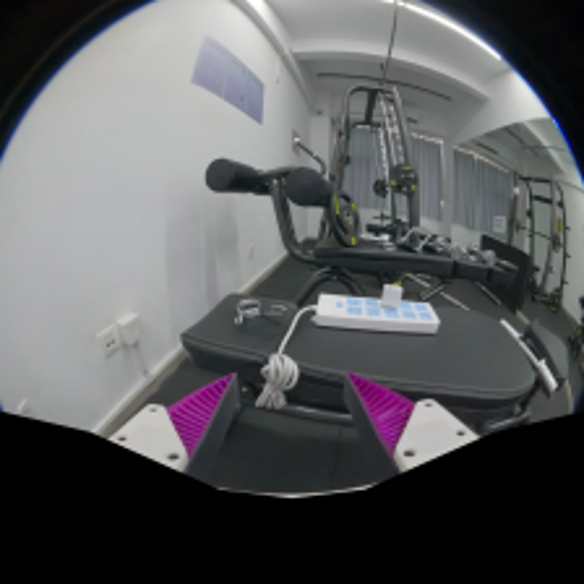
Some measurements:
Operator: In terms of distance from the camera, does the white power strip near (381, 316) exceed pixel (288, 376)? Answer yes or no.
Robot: Yes.
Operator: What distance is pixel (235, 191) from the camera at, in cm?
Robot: 87.4
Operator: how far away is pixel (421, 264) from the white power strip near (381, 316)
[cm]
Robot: 55.8
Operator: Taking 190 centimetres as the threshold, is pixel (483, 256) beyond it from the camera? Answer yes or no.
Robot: No.
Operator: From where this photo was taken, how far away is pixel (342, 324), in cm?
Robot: 49.5
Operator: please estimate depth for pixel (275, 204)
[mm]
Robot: 1026
